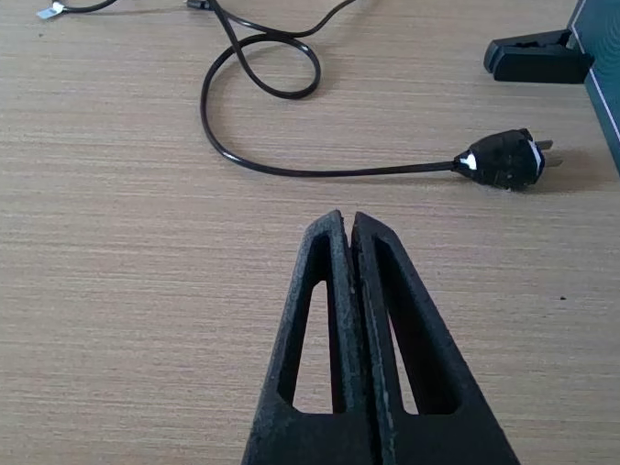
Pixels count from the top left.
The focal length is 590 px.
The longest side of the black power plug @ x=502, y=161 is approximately 2.0 in.
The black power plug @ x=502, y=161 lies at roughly 13.4 in from the camera.
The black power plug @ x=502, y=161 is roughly 1.3 in across.
